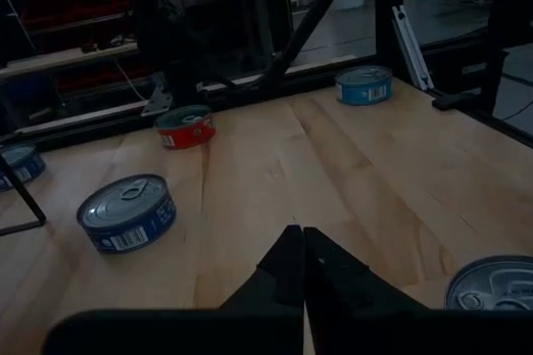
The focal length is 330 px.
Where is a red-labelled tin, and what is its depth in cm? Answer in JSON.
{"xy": [186, 129], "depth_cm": 45.7}
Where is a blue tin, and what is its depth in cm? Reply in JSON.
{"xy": [127, 213], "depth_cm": 29.4}
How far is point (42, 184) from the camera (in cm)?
45.2
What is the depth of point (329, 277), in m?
0.071
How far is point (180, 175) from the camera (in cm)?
40.4
